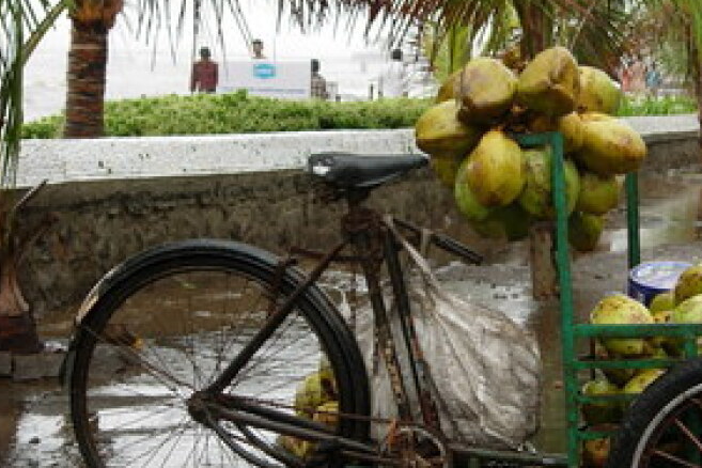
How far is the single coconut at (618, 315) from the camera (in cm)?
443.6
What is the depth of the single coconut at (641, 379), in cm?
440.2
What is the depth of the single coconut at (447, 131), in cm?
462.1
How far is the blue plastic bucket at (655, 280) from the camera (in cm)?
498.0
